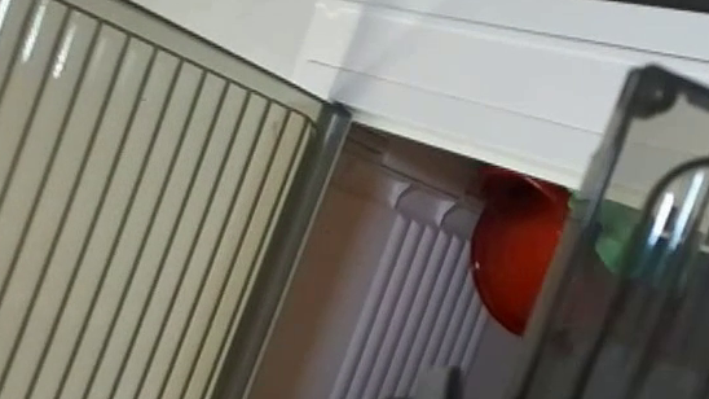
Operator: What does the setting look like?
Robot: It looks like an indoor space, seen at a tilt, with a pale wall and a white ledge or sill.
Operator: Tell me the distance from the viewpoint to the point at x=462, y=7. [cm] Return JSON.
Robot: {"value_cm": 39.9}
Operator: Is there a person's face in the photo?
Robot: No, there isn't.
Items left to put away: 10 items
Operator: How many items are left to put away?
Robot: There are 10 items left to put away.
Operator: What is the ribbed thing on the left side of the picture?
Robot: It is a tilted, cream-coloured panel with dark parallel lines and a grey edge.
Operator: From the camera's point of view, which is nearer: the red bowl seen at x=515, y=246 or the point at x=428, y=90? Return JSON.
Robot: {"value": "point at x=428, y=90"}
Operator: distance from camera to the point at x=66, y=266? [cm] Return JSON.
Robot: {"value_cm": 38.8}
